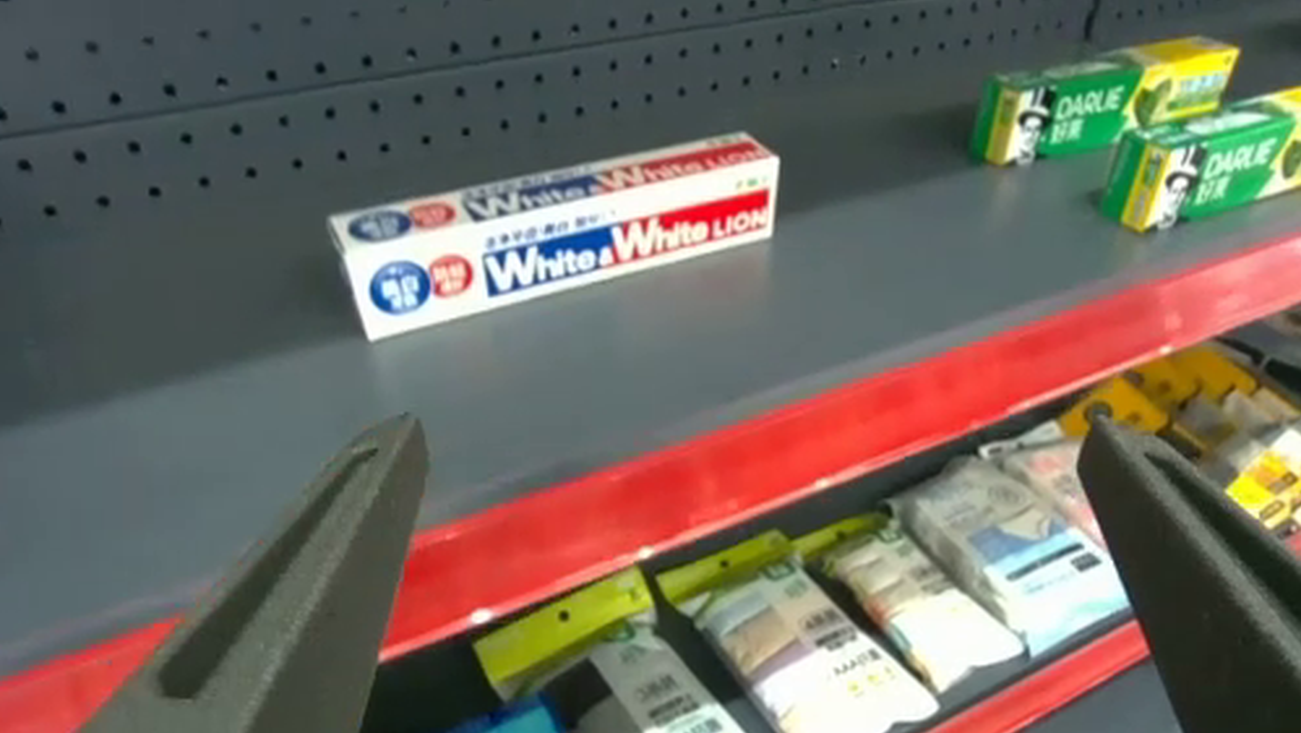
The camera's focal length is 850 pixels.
Could you tell me how long the toothpaste box at (473,249) is in the real world, in centimetres? Return JSON.
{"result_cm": 21.5}
open gripper how much for the toothpaste box at (473,249), in centimetres? Return JSON.
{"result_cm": 5.4}
What distance separates the toothpaste box at (473,249) from the camera, in centimetres? Return JSON.
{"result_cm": 38.3}
